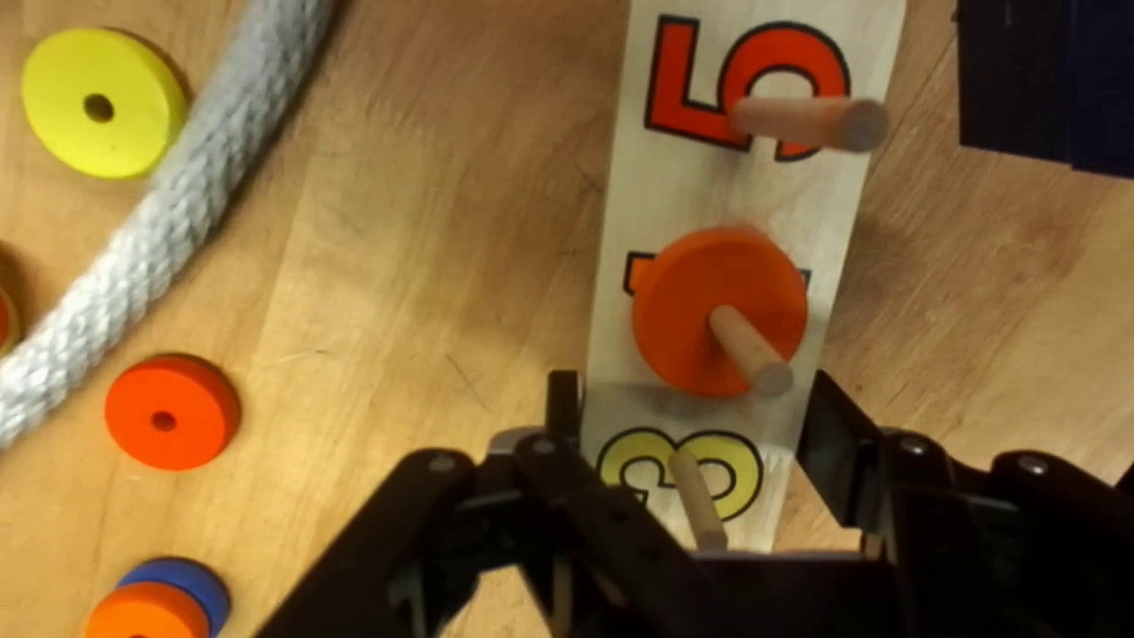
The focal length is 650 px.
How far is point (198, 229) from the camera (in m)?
0.177
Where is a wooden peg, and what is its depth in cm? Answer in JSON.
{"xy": [828, 122], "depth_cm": 9.0}
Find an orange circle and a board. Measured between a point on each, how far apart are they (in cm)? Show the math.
Orange circle: pixel (722, 267), depth ≈ 13.7 cm
Board: pixel (714, 50), depth ≈ 12.9 cm
Gap in the image plane ≈ 4.2 cm
Depth gap = 13.7 − 12.9 = 0.8 cm
Distance = √(gap in the image plane² + depth gap²) = √(4.2² + 0.8²) = 4.3 cm
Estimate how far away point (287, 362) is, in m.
0.205
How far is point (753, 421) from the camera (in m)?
0.157
